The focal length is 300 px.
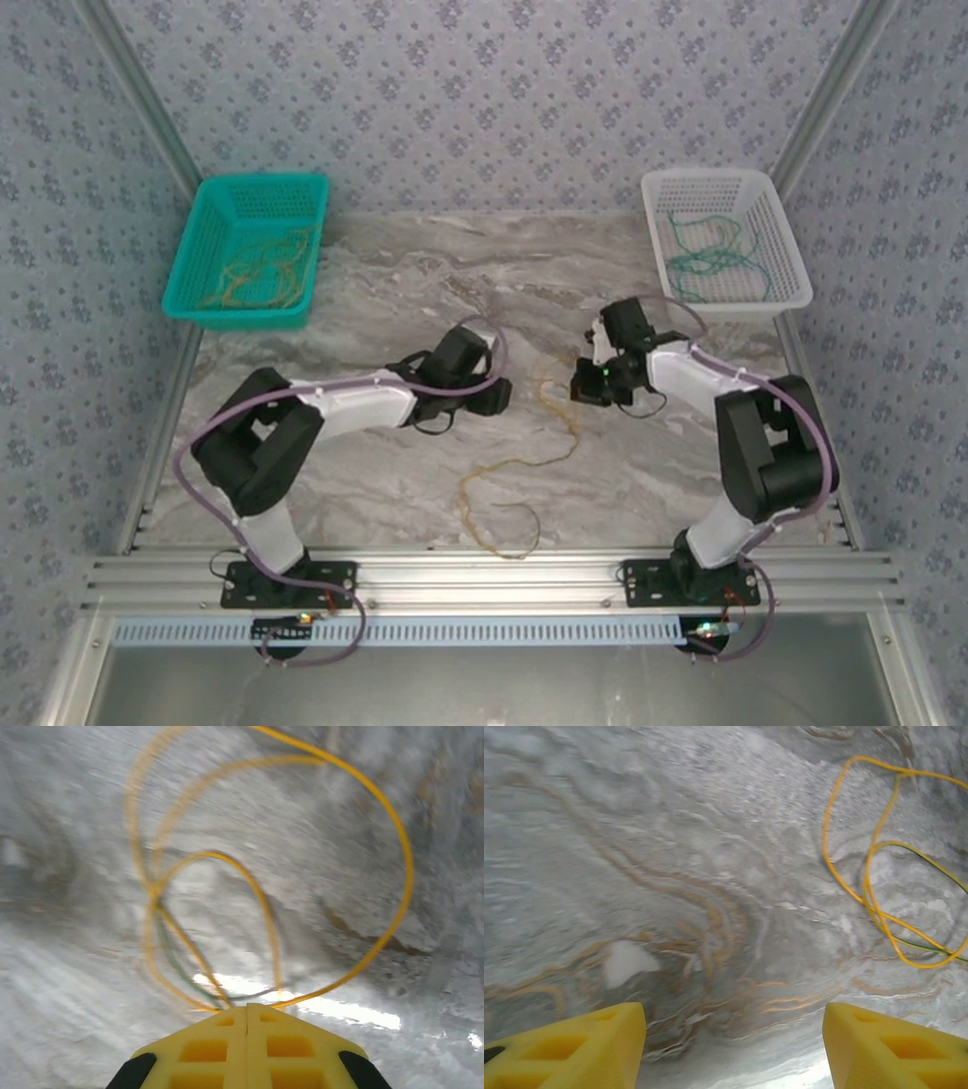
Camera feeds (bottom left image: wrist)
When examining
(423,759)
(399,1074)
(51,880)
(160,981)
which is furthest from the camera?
(51,880)

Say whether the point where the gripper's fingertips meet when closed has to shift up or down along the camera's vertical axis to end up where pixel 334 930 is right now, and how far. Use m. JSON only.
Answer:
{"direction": "up", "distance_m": 0.027}

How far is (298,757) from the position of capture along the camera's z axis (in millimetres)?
99

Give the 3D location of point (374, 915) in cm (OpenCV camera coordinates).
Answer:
(4.5, 0.3, 10.0)

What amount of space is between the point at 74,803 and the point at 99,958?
83 mm

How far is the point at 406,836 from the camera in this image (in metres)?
0.091

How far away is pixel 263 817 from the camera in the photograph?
0.109m

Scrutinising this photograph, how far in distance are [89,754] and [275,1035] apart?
0.147m

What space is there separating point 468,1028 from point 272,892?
0.079m

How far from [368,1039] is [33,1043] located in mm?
239

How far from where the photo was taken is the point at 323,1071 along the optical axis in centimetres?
5.7

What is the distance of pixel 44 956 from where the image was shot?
0.190 m

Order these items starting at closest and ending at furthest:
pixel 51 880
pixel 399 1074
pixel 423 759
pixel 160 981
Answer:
pixel 423 759 → pixel 399 1074 → pixel 160 981 → pixel 51 880

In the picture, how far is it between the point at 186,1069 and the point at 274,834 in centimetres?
8.1

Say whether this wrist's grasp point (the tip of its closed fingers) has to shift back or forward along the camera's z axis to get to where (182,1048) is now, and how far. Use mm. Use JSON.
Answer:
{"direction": "back", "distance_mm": 26}

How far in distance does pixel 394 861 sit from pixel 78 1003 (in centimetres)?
19.2

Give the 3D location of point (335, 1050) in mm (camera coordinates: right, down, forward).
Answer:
(20, 31, 63)

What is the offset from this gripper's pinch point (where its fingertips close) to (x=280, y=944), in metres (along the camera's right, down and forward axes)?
(0.014, -0.021, 0.023)

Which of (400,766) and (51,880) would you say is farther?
(51,880)

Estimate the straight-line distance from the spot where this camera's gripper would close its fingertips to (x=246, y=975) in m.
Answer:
0.034

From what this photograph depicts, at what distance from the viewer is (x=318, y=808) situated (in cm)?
10.0

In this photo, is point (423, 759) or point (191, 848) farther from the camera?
point (191, 848)

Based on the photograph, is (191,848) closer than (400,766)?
No

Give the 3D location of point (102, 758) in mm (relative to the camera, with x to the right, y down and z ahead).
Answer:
(-65, -69, 135)

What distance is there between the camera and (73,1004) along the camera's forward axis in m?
0.187

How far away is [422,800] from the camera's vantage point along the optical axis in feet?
0.285

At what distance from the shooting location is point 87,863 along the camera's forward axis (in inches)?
6.06
